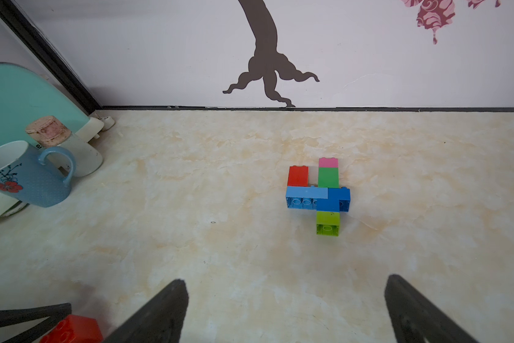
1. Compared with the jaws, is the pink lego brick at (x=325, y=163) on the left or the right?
Right
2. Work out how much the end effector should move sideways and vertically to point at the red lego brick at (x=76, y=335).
Left by 23.4 centimetres / down by 16.6 centimetres
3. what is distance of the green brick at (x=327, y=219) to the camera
28.3 centimetres
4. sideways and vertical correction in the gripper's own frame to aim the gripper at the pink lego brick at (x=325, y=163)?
Right by 6.3 centimetres / down by 5.4 centimetres
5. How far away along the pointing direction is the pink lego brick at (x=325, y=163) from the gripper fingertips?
25.5 centimetres
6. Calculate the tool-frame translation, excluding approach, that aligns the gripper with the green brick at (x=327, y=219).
Right by 5.5 centimetres / down by 9.2 centimetres
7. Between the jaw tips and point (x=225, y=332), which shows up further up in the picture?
The jaw tips
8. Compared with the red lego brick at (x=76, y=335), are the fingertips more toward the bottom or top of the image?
Top
